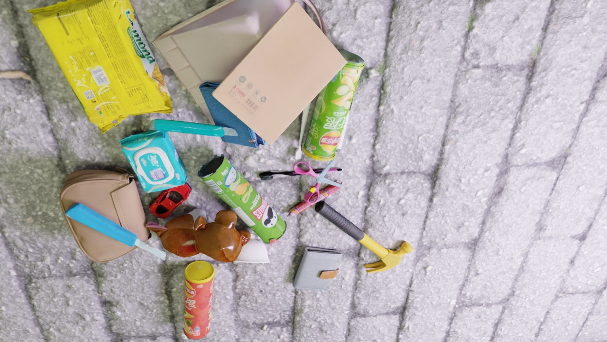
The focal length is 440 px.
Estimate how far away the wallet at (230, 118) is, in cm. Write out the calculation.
Endpoints: (203, 82), (254, 147)
Actual span ≈ 15.6 cm
Span in the image = √((254 - 203)² + (147 - 82)²) = 83 px
Depth = focal length · actual span / span in the image = 440 · 15.6 / 83 = 82.7 cm
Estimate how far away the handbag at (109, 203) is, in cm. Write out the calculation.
Endpoints: (84, 169), (112, 260)
Actual span ≈ 19.9 cm
Span in the image = √((112 - 84)² + (260 - 169)²) = 95 px
Depth = focal length · actual span / span in the image = 440 · 19.9 / 95 = 92.2 cm
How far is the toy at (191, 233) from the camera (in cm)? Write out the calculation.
Endpoints: (161, 242), (250, 233)
Actual span ≈ 19.6 cm
Span in the image = √((250 - 161)² + (242 - 233)²) = 89 px
Depth = focal length · actual span / span in the image = 440 · 19.6 / 89 = 96.9 cm
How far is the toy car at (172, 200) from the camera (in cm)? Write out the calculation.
Endpoints: (153, 215), (187, 183)
Actual span ≈ 10.2 cm
Span in the image = √((187 - 153)² + (215 - 183)²) = 47 px
Depth = focal length · actual span / span in the image = 440 · 10.2 / 47 = 95.5 cm
